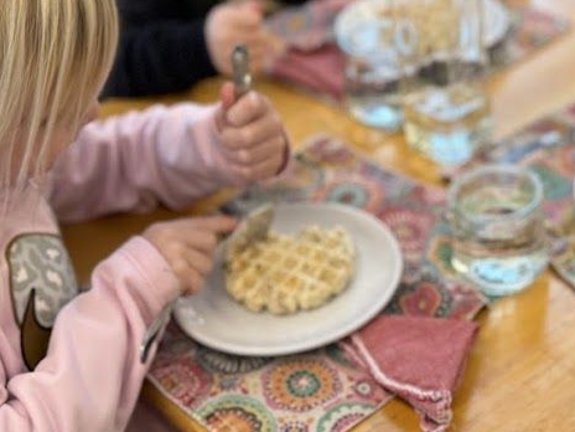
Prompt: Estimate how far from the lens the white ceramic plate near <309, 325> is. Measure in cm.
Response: 113 cm.

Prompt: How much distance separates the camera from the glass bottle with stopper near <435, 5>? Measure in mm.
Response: 1412 mm.

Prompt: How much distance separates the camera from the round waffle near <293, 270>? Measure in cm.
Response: 116 cm.

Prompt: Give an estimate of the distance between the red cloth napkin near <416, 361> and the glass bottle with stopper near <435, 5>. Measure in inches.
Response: 18 in.

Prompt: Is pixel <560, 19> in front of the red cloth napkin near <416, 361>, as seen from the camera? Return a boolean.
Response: False

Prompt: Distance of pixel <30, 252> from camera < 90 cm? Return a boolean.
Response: False

